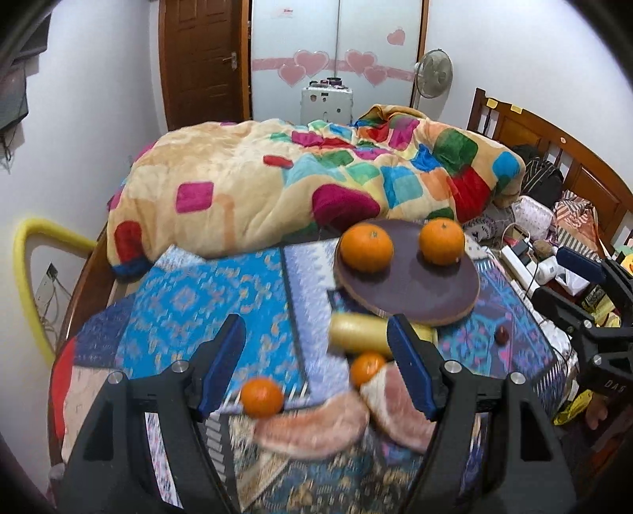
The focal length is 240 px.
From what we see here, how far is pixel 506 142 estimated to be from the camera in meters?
1.043

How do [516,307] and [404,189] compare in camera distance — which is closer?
[516,307]

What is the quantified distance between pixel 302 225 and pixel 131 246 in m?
0.433

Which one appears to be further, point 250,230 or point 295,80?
point 295,80

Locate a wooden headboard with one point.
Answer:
(553, 157)

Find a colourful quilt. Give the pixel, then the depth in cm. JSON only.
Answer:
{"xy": [300, 185], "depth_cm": 48.2}

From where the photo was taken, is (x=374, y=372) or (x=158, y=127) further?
(x=158, y=127)

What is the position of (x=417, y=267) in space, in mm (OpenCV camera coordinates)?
(135, 16, 308)

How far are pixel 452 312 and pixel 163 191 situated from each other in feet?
2.059

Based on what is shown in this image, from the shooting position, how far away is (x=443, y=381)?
6.7 cm

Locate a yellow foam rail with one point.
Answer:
(20,269)

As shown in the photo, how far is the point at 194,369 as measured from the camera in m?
0.068

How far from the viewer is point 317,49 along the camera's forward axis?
1418 millimetres

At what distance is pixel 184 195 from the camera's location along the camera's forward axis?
484 mm

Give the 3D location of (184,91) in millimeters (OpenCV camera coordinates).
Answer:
(-1368, -1679, 1796)

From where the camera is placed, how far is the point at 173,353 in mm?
212

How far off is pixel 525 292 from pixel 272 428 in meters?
0.728

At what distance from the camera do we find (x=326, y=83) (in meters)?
1.460

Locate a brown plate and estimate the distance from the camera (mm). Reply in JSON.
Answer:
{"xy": [412, 293], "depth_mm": 276}

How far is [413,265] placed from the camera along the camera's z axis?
311mm

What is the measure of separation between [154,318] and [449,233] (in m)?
0.385
